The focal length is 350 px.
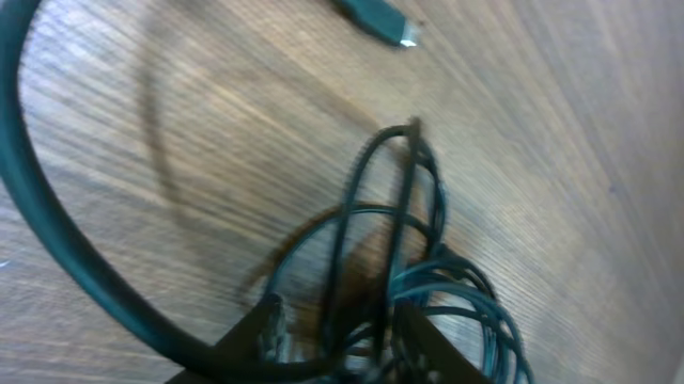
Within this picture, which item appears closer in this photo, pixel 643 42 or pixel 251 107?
pixel 251 107

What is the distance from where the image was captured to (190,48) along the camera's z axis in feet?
0.33

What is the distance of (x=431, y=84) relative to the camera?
152 millimetres

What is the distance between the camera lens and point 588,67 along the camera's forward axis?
0.22 m

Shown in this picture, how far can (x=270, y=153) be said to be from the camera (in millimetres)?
119

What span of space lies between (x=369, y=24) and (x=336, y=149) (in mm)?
48

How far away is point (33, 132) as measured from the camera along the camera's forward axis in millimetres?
85

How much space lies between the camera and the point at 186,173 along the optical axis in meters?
0.10

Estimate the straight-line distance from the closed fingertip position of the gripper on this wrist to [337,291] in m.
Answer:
0.05

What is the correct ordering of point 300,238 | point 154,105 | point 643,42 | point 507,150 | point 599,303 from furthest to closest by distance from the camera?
point 599,303 → point 643,42 → point 507,150 → point 300,238 → point 154,105

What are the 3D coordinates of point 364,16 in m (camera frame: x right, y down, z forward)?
(0.008, -0.064, 0.126)

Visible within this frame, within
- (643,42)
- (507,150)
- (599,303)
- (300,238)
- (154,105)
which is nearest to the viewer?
(154,105)

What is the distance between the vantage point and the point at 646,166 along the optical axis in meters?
0.31

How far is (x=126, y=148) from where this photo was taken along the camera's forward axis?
0.314 ft

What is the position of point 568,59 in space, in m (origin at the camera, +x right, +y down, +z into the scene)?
(0.137, -0.082, 0.209)

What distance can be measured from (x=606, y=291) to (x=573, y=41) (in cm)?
24.1

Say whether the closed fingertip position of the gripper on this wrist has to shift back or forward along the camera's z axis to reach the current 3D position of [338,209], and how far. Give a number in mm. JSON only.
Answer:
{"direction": "forward", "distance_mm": 43}

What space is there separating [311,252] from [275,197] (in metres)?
0.03

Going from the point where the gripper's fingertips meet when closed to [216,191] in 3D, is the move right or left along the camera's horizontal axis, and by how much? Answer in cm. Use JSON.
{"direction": "left", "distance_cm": 4.0}

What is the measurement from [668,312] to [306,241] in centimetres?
57.1

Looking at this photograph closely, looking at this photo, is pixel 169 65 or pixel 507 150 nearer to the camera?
pixel 169 65

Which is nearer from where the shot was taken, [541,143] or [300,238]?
[300,238]

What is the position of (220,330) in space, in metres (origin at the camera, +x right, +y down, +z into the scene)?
(-0.043, 0.048, 0.121)

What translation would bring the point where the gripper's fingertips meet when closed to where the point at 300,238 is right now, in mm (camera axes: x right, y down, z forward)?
(-15, -17, 36)

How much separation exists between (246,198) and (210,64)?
0.04 metres

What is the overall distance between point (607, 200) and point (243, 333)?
1.045ft

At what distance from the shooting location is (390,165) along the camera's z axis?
149mm
